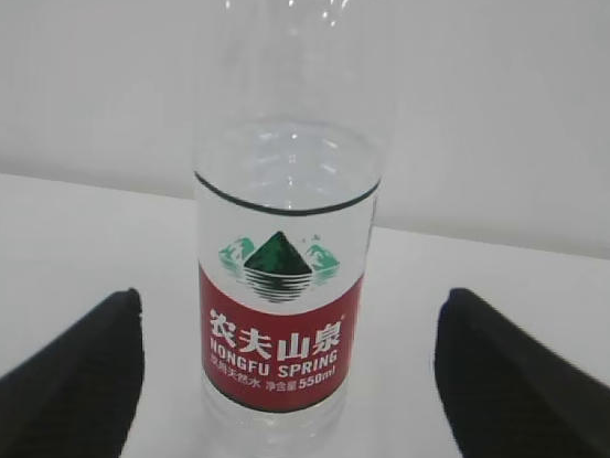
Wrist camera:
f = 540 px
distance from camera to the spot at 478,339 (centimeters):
10.0
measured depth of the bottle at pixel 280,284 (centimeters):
17.1
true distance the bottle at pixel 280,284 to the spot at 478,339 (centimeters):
8.1
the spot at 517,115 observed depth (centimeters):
32.7
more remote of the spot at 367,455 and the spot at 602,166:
spot at 602,166
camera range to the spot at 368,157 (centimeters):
35.7
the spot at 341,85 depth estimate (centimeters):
33.4
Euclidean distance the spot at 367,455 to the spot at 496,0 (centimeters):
24.0
